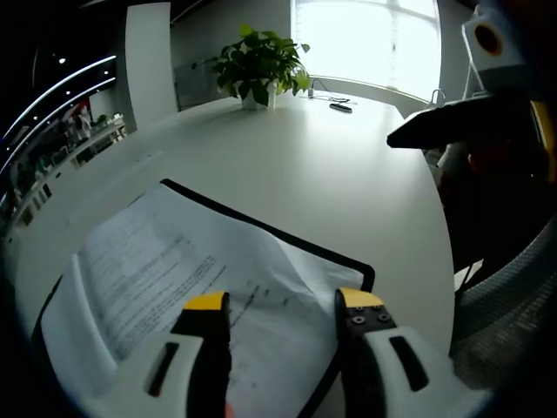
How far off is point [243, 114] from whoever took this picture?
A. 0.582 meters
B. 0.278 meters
A
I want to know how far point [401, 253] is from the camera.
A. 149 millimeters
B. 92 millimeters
A
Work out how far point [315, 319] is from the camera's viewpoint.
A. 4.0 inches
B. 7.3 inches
A
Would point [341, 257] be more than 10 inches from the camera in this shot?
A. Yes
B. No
B
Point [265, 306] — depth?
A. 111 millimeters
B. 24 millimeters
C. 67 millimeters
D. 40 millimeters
A
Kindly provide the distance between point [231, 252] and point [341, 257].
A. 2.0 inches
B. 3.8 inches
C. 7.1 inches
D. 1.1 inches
B
